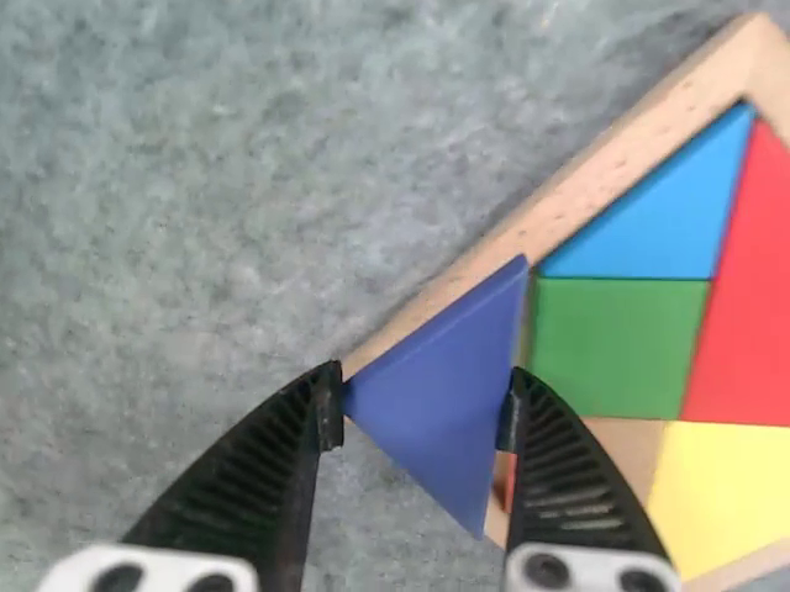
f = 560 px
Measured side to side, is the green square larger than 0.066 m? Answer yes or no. no
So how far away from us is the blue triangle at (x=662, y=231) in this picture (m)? approx. 0.119 m
